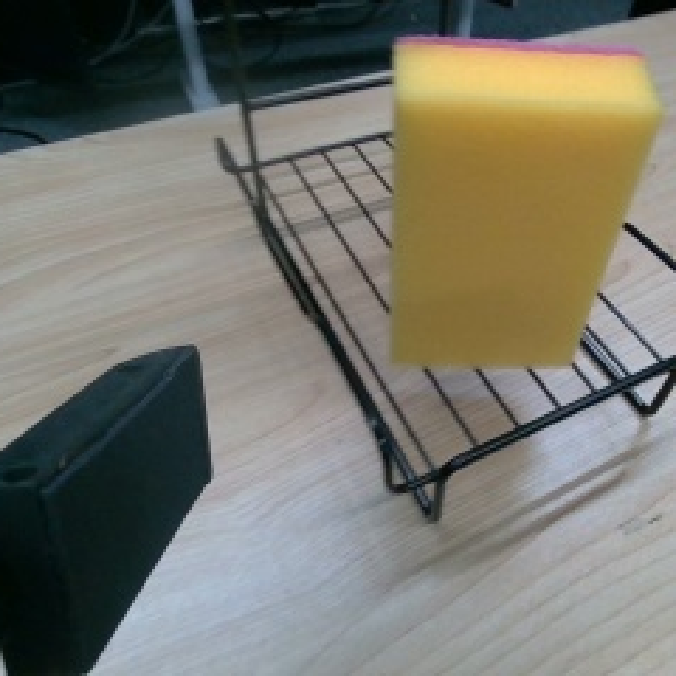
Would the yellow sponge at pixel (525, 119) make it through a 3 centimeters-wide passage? no
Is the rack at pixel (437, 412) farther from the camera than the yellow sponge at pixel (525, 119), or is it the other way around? the rack
